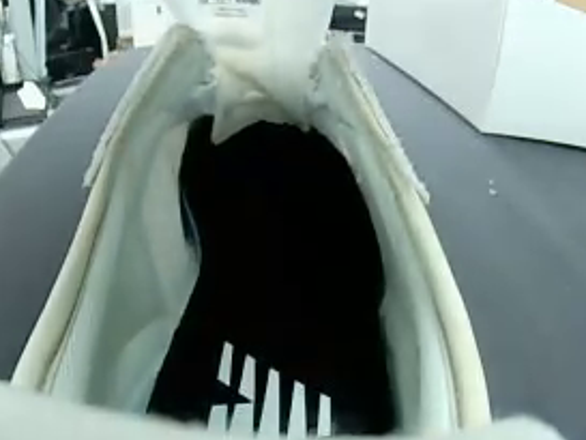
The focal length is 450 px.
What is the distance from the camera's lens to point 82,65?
2.207 metres

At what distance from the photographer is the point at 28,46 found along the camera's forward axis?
5.737 feet

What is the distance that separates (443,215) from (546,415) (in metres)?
0.138

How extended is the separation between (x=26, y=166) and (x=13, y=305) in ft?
0.540

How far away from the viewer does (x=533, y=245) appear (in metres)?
0.244

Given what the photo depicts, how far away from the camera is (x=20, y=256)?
209 millimetres

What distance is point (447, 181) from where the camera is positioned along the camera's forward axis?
0.988ft

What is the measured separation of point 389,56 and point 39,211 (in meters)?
0.512

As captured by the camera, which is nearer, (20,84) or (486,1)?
(486,1)

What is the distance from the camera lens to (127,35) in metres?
3.824

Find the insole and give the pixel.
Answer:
(293, 288)

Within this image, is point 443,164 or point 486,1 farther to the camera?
point 486,1

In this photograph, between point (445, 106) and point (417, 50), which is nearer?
point (445, 106)

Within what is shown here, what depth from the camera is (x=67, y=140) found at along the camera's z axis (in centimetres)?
33.9

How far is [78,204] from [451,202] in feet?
0.745

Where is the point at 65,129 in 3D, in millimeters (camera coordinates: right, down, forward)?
(-195, -88, 360)

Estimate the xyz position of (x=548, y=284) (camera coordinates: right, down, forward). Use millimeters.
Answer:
(137, 27, 214)

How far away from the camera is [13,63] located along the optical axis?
175.5cm
